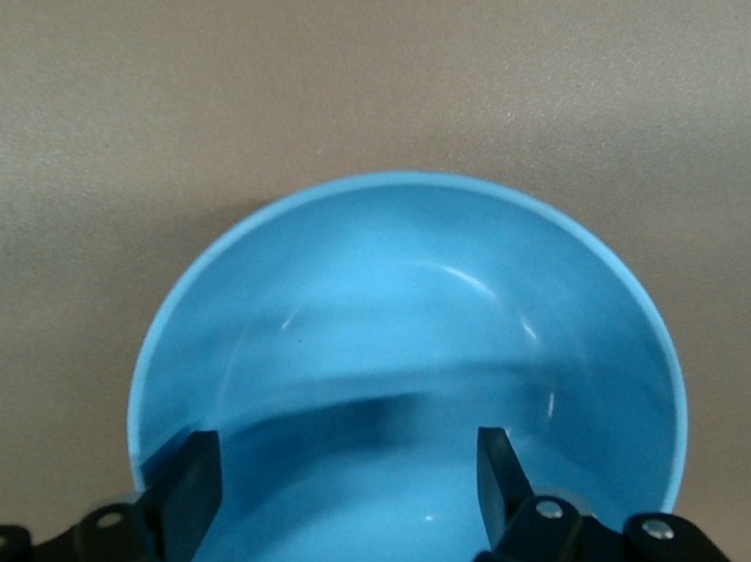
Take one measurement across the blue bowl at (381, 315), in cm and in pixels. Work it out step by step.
Actual size ~ 13.7 cm
Edge pixels: (135, 373), (679, 373)
Size in the image = 679 - 135 = 544 px
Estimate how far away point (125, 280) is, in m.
0.173
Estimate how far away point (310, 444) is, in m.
0.168
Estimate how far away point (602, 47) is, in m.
0.177
